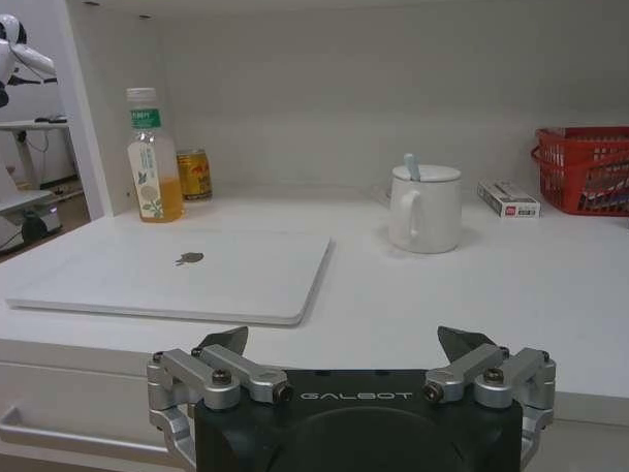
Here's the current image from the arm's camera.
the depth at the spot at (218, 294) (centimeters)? 39.6 cm
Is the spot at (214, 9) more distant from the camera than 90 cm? No
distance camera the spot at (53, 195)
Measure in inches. 111.7 in
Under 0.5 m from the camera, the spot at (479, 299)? Yes
